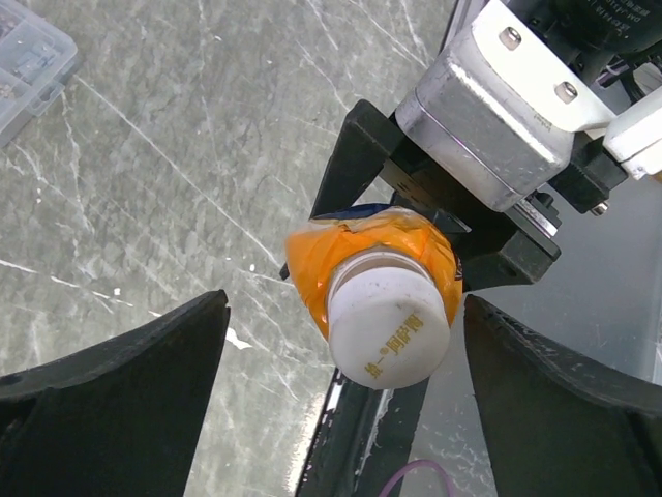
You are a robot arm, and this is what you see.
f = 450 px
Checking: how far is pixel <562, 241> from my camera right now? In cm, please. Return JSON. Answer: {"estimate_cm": 66.8}
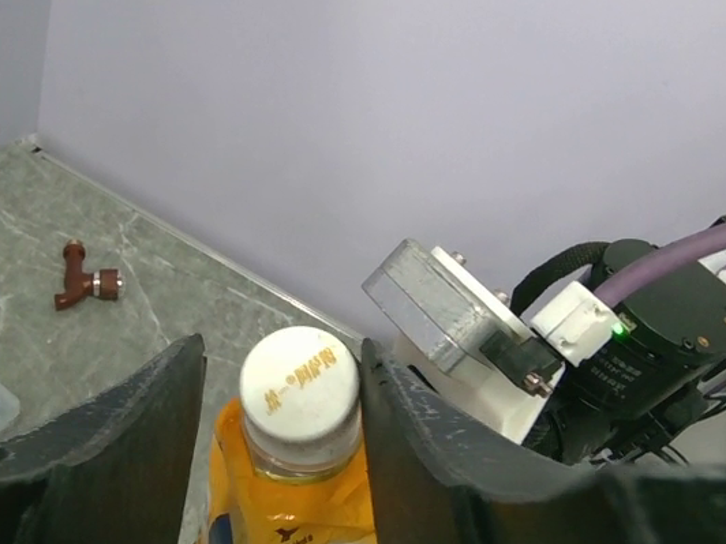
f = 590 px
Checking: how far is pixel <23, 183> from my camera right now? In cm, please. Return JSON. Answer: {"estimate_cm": 78.4}
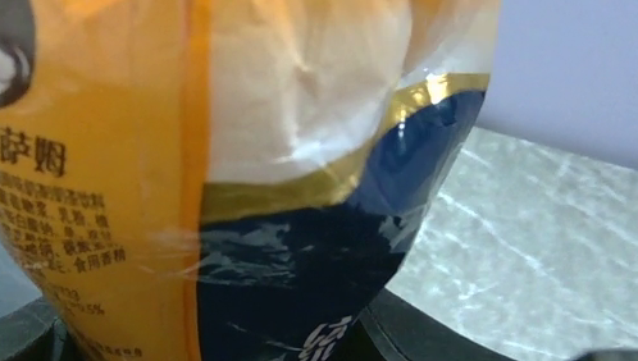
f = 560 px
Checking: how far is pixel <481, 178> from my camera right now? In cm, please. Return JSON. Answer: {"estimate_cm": 72.6}
